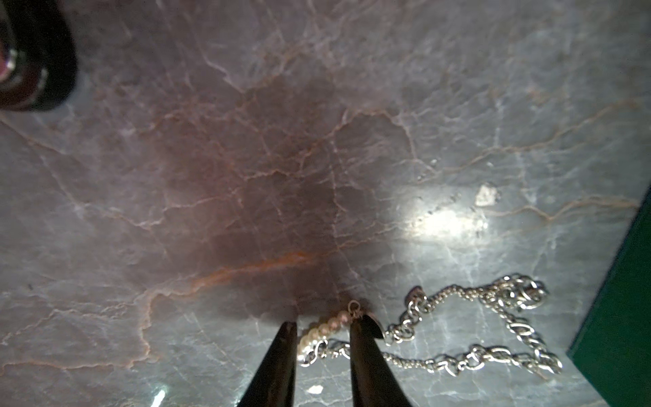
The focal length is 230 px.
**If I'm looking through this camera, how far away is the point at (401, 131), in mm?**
I'd estimate 68 mm.

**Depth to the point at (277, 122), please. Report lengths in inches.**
It's about 3 in away.

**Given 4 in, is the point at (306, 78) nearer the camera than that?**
Yes

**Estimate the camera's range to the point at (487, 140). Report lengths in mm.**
It's 67 mm away.

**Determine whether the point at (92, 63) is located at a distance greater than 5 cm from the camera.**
Yes

